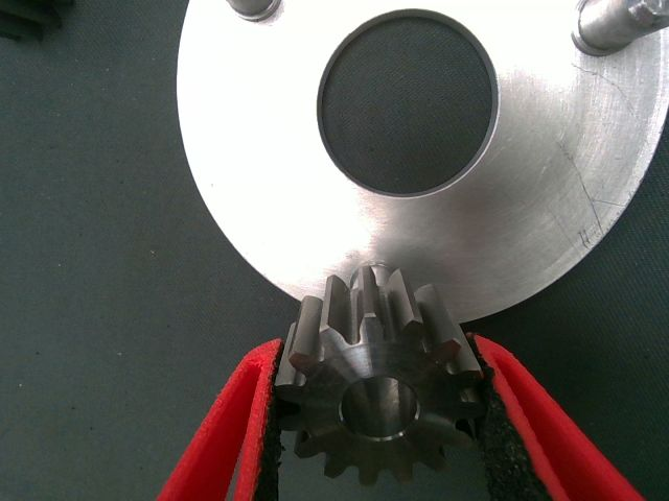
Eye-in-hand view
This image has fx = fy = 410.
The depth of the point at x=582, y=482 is 0.062 meters.
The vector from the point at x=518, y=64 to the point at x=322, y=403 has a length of 0.100 meters.
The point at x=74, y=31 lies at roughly 0.126 meters from the camera.
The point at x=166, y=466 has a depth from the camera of 0.167 meters.
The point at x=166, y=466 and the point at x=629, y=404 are 0.178 meters apart.
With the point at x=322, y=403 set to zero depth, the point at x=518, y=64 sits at 0.028 meters.
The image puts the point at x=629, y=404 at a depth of 0.136 meters.
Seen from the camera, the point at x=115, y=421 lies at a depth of 0.164 meters.
